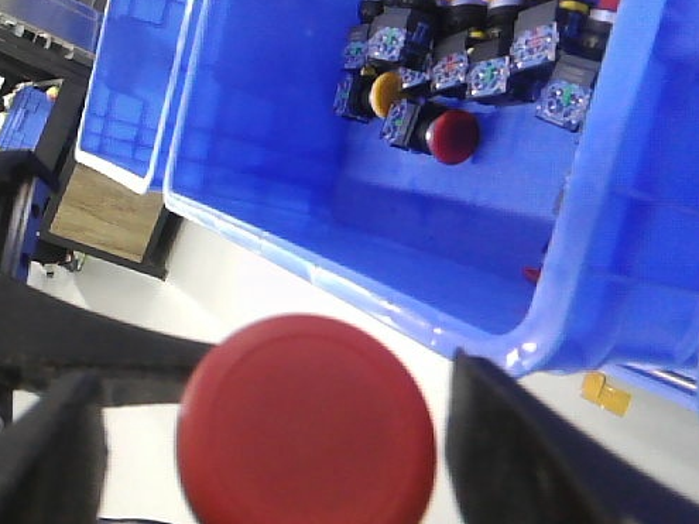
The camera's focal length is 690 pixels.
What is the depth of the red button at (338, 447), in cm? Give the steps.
Real size ≈ 3.7 cm
Edges: (177, 447), (434, 447)
Size in the image = 434 - 177 = 257 px
Distance = focal length · real size / size in the image = 690 · 3.7 / 257 = 9.9 cm
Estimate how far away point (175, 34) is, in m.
1.029
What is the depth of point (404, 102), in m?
0.529
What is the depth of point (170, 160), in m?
0.586
